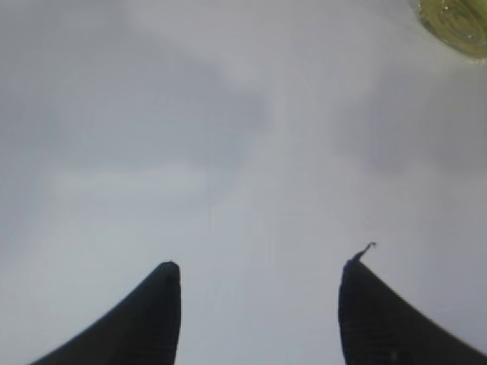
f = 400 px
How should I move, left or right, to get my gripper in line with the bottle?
right
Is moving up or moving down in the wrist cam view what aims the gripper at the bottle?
up
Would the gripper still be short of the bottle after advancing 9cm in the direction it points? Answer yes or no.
yes
